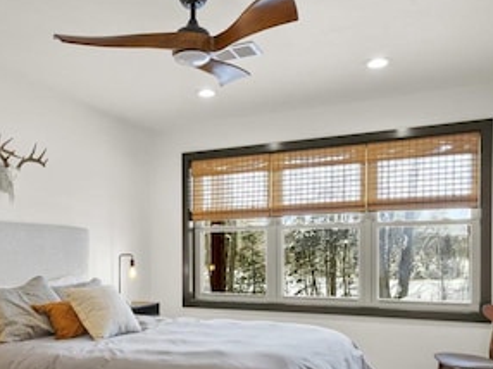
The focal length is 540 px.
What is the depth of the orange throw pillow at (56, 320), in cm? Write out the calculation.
Opposite edges: (32, 306), (86, 333)
Real span ≈ 36.9 cm
Span in pixels = sqrt((86 - 32)^2 + (333 - 306)^2) = 60 px
Depth = focal length * real span / span in pixels = 540 * 36.9 / 60 = 332.1 cm
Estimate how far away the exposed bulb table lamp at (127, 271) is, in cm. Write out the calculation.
Opposite edges: (127, 252), (127, 294)
Real span ≈ 40.8 cm
Span in pixels = 294 - 252 = 42 px
Depth = focal length * real span / span in pixels = 540 * 40.8 / 42 = 524.6 cm
